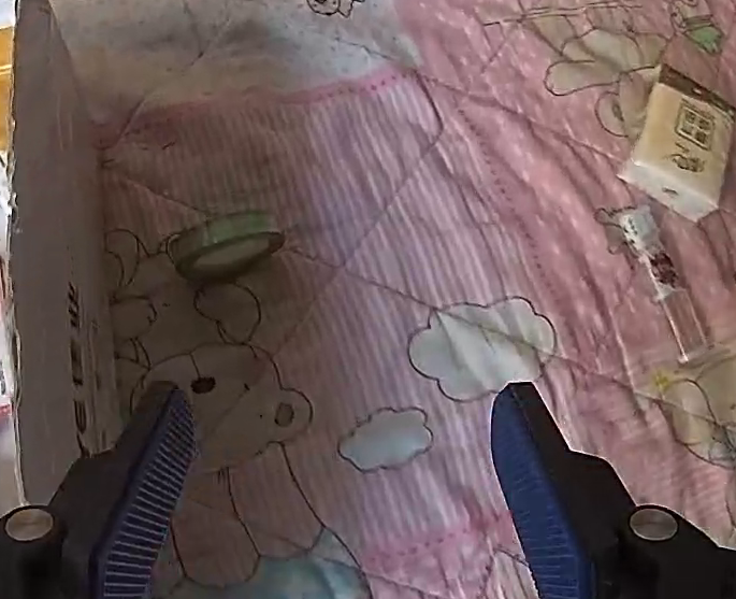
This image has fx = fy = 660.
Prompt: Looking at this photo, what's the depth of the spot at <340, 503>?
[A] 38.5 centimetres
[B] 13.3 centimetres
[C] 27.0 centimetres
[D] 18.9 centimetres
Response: C

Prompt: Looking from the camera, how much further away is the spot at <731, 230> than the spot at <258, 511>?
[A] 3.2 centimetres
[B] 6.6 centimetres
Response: B

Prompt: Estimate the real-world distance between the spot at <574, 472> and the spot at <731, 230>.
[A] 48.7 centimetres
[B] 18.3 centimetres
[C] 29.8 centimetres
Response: C

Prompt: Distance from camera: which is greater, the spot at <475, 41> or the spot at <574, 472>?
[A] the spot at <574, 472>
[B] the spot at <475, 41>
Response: B

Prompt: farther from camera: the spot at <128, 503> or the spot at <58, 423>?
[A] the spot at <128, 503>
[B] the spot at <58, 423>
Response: B

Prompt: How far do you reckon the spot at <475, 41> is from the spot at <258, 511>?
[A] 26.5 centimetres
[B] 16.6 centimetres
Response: A

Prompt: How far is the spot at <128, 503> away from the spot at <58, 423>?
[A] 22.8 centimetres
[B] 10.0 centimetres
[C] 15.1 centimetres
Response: B

